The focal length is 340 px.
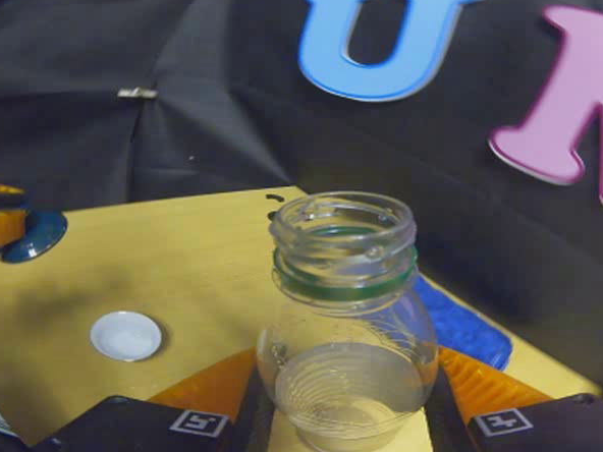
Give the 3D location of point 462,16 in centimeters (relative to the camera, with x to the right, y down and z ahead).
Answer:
(22.4, -36.7, 36.7)

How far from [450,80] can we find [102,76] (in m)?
0.965

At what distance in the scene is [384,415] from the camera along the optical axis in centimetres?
9.1

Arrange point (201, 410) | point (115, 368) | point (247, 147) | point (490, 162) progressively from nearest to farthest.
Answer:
point (201, 410) < point (115, 368) < point (490, 162) < point (247, 147)

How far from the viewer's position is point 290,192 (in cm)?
82.3

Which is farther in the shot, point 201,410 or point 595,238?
point 595,238

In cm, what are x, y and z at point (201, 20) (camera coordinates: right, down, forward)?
(-26.3, -58.0, 65.7)

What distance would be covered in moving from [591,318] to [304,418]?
51.3 cm

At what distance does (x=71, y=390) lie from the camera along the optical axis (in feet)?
0.872

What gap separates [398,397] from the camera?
92 millimetres

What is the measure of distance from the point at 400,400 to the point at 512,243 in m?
0.464

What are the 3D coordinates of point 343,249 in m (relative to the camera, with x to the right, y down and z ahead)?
(0.010, 0.006, 0.082)

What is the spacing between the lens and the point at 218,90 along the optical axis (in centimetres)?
76.4

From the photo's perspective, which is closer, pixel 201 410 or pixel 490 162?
pixel 201 410

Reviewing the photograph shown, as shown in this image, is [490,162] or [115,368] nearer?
[115,368]

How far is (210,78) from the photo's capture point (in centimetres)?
75.0

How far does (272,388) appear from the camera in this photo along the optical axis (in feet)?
0.329

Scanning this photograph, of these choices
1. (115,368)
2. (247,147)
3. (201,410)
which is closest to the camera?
(201,410)

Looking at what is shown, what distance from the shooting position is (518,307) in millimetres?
462

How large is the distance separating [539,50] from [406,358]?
477 millimetres

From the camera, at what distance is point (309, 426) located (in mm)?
96

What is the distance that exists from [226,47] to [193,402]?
0.829 meters

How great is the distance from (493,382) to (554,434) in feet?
0.136
